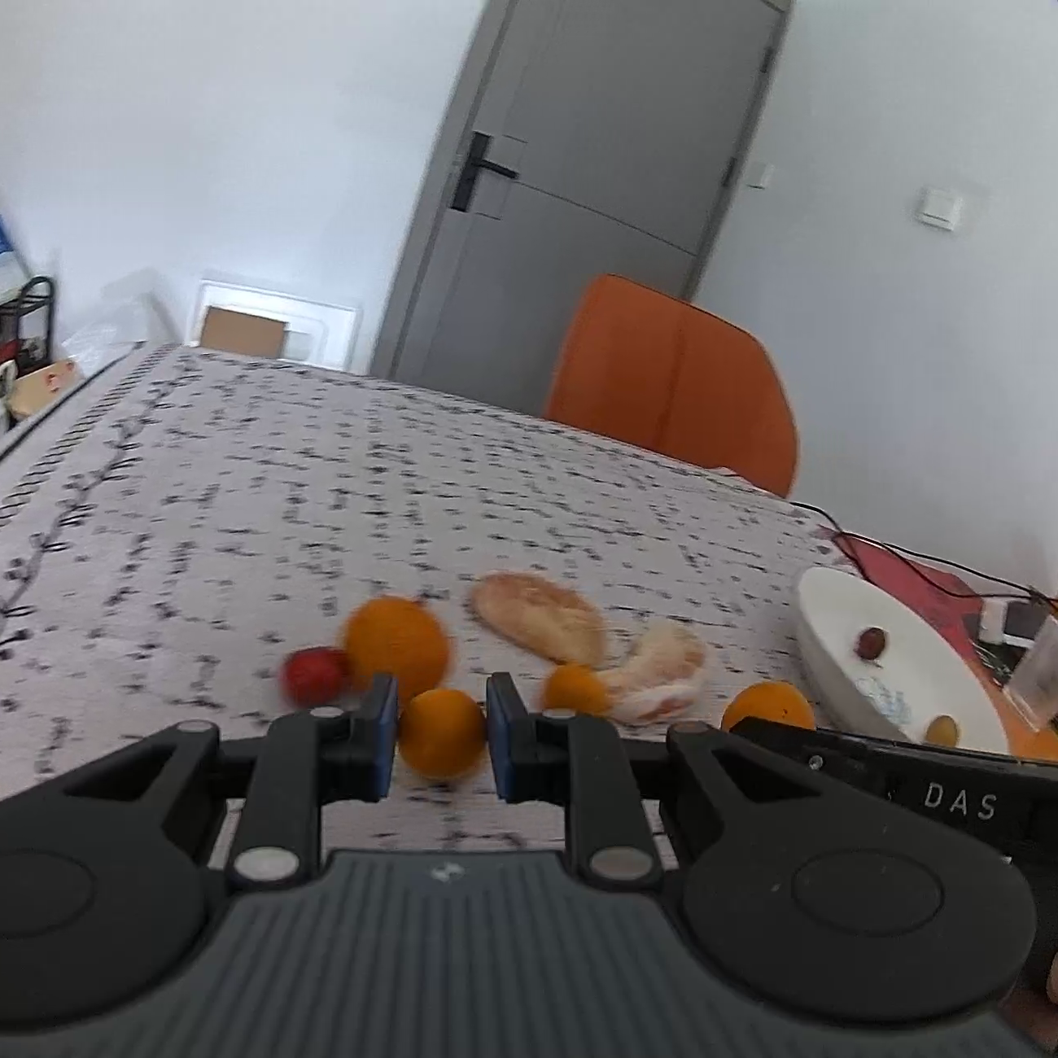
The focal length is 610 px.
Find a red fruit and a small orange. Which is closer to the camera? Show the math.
Red fruit: pixel (312, 677), depth: about 19.7 cm
Small orange: pixel (443, 725), depth: about 13.0 cm
Compare the depths: 13.0 < 19.7
Closer to the camera: small orange
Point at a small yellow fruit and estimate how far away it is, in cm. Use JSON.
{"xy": [574, 688], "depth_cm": 22.0}
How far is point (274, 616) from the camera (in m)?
0.236
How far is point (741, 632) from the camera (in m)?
0.342
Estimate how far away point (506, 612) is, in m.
0.275
